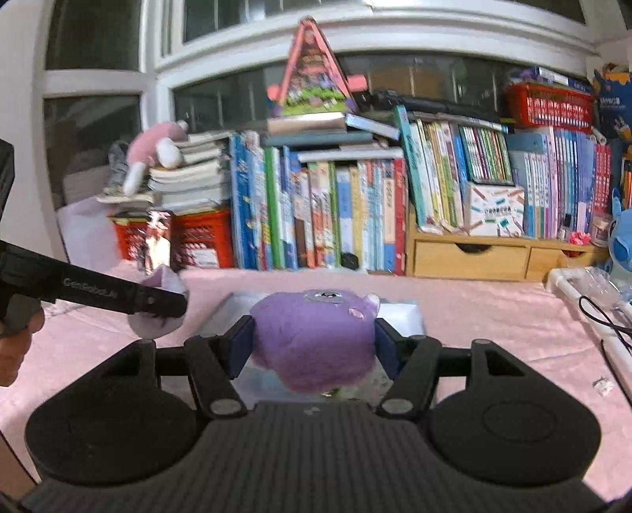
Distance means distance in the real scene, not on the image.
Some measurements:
The spot at pixel [355, 10] and the spot at pixel [377, 250]: distance? Roughly is fine. Don't use digits. Answer: fifty-eight centimetres
How much distance separates the camera from the spot at pixel [128, 304]? Roughly is fine. Don't use digits. Answer: fourteen centimetres
Say the depth of the spot at pixel [301, 122]. Roughly is fine. Don't use digits. Answer: fifty-five centimetres
Say which is more distant from the camera: the spot at pixel [377, 250] or the spot at pixel [343, 331]. Answer: the spot at pixel [377, 250]
What's the camera depth reading for the spot at pixel [516, 59]? Roughly is fine. Don't use digits. Answer: forty-seven centimetres
The spot at pixel [355, 10] vs the spot at pixel [525, 143]: how much deeper into the scene is the first? Roughly is fine. Don't use digits. Answer: seven centimetres
Based on this photo, what's the distance between the spot at pixel [128, 304] and the spot at pixel [516, 59]? Roughly is fine. Don't use digits. Answer: eighty-five centimetres
Let me check the distance from the spot at pixel [525, 143] to the spot at pixel [343, 331]. Roughly is fine. Don't use digits. Answer: fifty-nine centimetres
